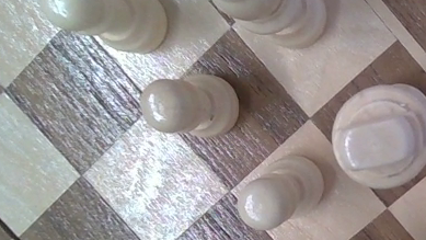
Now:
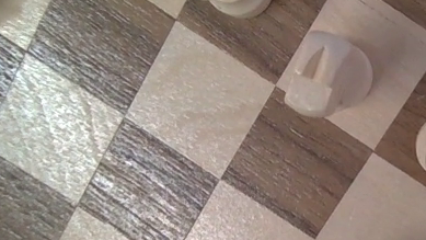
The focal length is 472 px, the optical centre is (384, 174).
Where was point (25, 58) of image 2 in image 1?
out of view
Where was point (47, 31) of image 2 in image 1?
out of view
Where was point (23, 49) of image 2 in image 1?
out of view
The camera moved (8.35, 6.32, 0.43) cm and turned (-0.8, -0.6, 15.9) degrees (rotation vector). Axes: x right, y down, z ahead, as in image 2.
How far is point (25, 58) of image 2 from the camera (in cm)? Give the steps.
Same point in image 1: out of view, so can't triangulate
Depth ≈ 12.5 cm
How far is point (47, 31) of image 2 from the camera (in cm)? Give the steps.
Same point in image 1: out of view, so can't triangulate
Depth ≈ 12.3 cm
